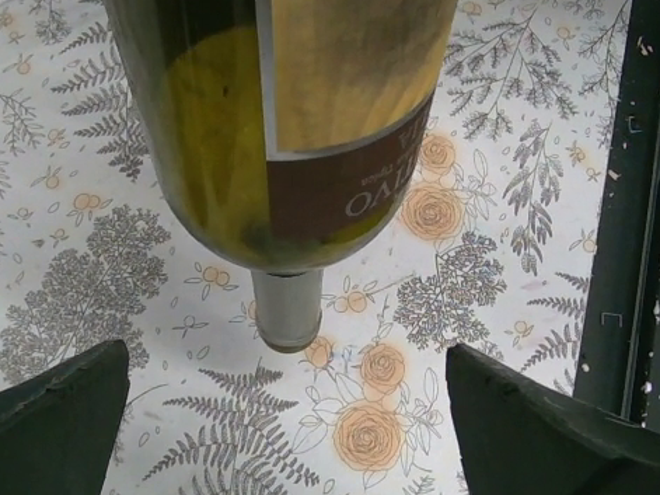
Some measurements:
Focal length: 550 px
Which is closest to the gripper fingers — the brown label at <321, 194> or the bottle? Answer in JSON.
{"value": "brown label"}

